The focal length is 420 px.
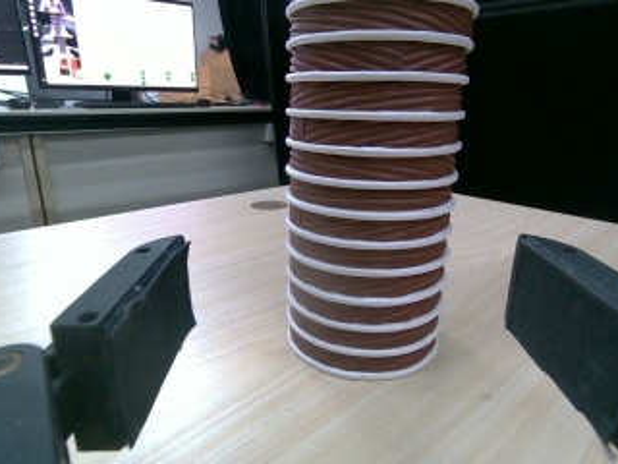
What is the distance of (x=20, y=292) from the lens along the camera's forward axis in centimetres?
29.8

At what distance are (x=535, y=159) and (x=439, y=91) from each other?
60.9cm

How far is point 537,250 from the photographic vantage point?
0.093 meters

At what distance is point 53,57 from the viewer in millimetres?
1425

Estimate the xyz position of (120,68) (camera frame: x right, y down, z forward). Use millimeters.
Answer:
(-705, -611, 1549)

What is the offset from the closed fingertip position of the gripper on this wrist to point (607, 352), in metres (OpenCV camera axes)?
(0.042, 0.014, -0.041)

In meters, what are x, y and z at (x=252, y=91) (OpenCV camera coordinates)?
(-0.265, -0.651, 1.939)

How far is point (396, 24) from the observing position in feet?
0.534

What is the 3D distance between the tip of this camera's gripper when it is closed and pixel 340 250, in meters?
0.081

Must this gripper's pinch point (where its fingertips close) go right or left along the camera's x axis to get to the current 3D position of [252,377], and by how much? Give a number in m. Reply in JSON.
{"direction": "left", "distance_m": 0.039}

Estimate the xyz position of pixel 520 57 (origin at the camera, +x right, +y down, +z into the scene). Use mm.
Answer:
(346, -286, 683)

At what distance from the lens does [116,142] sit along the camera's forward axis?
1.341m

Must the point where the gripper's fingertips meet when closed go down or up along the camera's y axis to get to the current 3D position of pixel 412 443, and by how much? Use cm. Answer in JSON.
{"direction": "down", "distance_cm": 8.0}

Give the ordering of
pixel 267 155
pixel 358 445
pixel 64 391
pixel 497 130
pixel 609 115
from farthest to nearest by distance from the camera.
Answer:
pixel 267 155 → pixel 497 130 → pixel 609 115 → pixel 358 445 → pixel 64 391

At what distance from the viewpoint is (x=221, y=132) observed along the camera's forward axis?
155.3cm

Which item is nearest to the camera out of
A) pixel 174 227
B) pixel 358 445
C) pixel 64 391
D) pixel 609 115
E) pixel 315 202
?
pixel 64 391

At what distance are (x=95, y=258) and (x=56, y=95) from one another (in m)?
1.479

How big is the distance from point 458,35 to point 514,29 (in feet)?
2.076

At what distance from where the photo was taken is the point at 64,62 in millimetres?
1447

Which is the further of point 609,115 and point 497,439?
point 609,115

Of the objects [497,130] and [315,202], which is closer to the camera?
[315,202]

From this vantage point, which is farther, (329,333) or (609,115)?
(609,115)

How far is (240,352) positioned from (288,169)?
105mm

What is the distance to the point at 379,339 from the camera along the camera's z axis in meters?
0.203

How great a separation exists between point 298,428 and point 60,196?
53.58 inches

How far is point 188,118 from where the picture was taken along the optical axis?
1.379 meters
